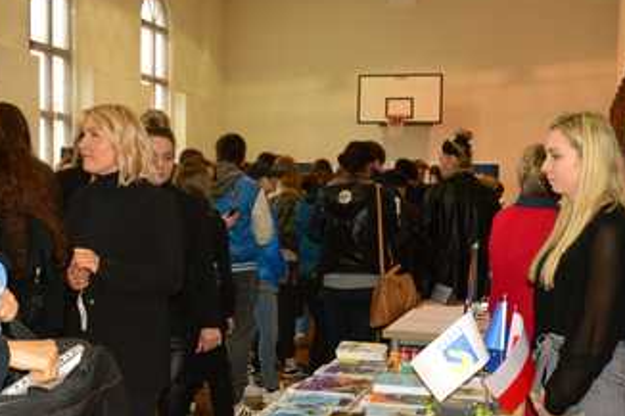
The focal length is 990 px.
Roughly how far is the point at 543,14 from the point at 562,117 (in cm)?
1210

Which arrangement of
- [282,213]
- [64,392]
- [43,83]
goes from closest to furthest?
[64,392] < [282,213] < [43,83]

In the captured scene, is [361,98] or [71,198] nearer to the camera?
[71,198]

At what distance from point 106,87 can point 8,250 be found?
367 inches

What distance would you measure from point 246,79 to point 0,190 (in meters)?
13.1

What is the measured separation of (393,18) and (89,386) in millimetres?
13723

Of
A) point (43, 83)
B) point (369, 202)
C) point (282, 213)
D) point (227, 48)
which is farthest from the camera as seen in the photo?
point (227, 48)

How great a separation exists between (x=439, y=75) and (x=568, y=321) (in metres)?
12.3

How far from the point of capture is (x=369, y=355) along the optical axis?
12.1 feet

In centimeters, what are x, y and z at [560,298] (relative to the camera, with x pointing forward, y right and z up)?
(269, 66, -24)

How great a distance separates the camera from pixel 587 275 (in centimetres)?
260

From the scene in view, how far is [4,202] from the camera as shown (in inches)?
112

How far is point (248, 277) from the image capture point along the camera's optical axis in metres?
5.43

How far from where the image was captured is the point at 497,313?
2948mm

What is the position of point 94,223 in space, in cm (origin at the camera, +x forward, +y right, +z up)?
(307, -68, -5)

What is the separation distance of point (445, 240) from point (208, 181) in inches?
84.2

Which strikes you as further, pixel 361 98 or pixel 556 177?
pixel 361 98

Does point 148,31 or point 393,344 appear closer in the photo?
point 393,344

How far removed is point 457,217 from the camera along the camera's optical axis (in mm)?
6617

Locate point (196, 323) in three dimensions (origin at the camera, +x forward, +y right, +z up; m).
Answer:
(3.97, -0.47, -0.46)

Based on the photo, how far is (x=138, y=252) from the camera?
308 cm

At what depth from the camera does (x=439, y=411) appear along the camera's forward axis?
2.75 metres

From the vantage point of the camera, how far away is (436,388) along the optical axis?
252 centimetres
